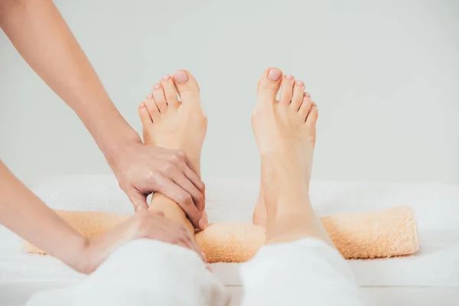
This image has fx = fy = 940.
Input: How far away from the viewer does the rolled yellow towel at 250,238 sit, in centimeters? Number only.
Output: 143.9
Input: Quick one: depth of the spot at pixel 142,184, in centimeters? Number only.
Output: 150.6
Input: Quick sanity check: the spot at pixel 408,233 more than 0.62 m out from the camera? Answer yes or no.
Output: yes
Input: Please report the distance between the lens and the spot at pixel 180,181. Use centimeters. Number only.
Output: 150.0
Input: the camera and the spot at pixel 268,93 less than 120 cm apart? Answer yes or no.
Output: no
